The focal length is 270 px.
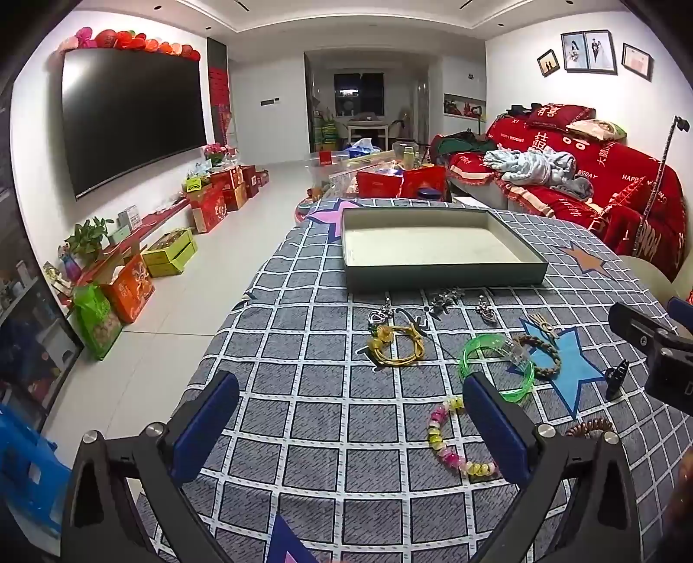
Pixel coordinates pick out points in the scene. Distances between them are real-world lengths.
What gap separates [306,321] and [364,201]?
40.6cm

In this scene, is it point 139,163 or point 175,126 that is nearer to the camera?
point 139,163

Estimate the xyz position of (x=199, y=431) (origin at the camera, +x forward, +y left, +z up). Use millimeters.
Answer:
(69, 49, -44)

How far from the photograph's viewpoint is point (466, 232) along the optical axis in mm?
449

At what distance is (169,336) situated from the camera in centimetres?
103.4

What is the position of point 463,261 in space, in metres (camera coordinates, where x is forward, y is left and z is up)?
(0.365, -0.166, 0.051)

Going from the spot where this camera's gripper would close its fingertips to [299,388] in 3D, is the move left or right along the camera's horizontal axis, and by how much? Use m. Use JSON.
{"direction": "left", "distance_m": 0.042}

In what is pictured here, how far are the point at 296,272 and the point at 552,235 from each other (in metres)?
0.553

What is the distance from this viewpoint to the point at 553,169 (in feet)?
4.010

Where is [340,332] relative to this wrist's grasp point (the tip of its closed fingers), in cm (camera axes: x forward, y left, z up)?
(13.5, 0.9, -0.2)

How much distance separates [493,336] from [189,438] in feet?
0.877

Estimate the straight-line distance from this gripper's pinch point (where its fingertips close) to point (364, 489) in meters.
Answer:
0.095

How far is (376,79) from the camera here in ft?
14.158

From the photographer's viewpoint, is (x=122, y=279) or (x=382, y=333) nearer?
(x=382, y=333)

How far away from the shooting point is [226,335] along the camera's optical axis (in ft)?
0.874

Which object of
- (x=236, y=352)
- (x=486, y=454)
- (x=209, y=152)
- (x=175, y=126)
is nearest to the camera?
(x=486, y=454)

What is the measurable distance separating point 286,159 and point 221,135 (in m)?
1.685

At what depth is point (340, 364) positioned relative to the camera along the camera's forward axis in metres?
0.234

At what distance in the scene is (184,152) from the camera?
2.077m

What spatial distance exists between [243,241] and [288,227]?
0.369m

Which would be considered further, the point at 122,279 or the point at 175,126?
the point at 175,126

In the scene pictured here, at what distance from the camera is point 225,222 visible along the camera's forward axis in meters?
2.162

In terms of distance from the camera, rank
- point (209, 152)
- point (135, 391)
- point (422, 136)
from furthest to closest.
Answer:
point (422, 136), point (209, 152), point (135, 391)

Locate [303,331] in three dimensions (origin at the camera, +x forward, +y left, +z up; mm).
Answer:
(271, 47, -36)

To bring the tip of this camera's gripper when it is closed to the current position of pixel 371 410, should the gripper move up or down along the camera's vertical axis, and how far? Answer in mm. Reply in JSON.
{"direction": "down", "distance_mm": 54}

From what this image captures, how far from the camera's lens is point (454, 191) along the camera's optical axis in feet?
8.436

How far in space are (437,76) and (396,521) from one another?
552.7cm
